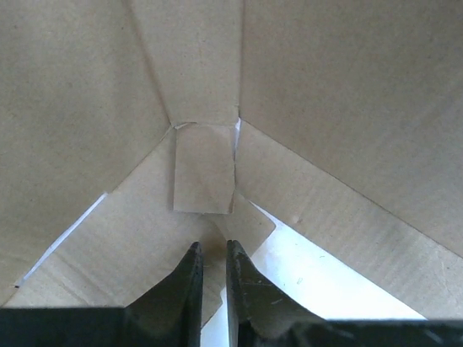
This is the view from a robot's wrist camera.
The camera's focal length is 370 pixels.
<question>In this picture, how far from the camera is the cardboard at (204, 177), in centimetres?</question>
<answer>About 15.0 centimetres from the camera.</answer>
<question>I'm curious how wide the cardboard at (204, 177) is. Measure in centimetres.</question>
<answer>2.4 centimetres or so.</answer>
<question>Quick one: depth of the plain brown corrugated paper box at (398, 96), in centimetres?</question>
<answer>The plain brown corrugated paper box at (398, 96) sits about 8.5 centimetres away.</answer>
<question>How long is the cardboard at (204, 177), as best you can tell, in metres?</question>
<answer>0.036 metres end to end.</answer>
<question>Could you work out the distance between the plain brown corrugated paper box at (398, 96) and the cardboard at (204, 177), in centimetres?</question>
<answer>I get 8.2 centimetres.</answer>
